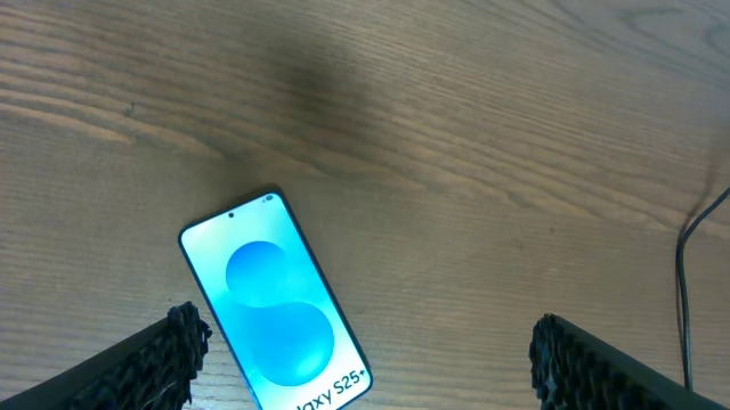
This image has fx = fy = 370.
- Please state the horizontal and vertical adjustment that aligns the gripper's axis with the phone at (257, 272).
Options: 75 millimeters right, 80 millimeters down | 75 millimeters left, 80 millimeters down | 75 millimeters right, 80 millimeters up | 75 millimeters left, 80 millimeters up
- 75 millimeters left, 80 millimeters down
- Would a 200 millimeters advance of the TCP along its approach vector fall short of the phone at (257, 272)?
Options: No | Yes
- No
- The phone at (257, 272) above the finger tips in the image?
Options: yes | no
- yes
